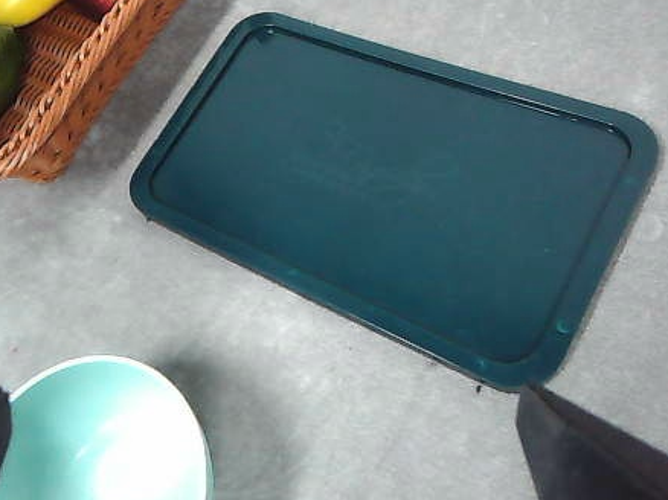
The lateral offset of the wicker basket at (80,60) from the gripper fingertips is 0.11m to the left.
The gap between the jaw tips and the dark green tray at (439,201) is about 0.28m.
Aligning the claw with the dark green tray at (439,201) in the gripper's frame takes 0.10m to the right and 0.04m down.
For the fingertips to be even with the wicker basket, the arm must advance 0.32m.
